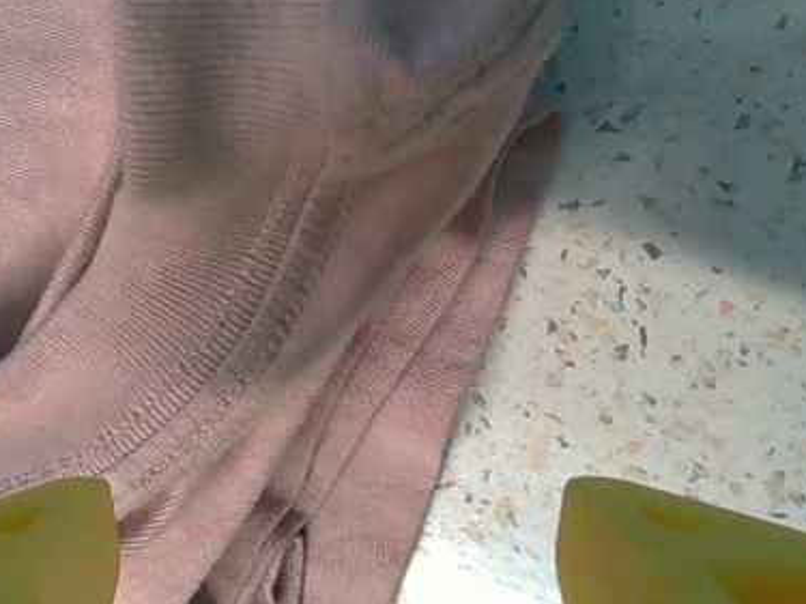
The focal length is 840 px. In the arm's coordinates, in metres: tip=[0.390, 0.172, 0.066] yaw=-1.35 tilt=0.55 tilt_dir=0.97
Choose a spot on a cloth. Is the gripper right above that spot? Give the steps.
Cloth: at (41, 170)
Spot straight below the gripper: (456, 393)
Gap right in the image ≈ -0.068 m
Gap up in the image ≈ 0.038 m
Image right, in the arm's axes = (cos(yaw), sin(yaw)) = (cos(-1.35), sin(-1.35)) = (0.219, -0.976)
Image up, in the arm's axes = (-sin(yaw), cos(yaw)) = (0.976, 0.219)
Move = gap right · image right + gap up · image up = -0.068 · (0.219, -0.976) + 0.038 · (0.976, 0.219) = (0.022, 0.075) m
New position = tip + move = (0.390, 0.172) + (0.022, 0.075) = (0.412, 0.247) m
Distance to move = √(0.022² + 0.075²) = 0.078 m
Lined up (within 0.02 m)? 0.078 ≥ 0.02, so no
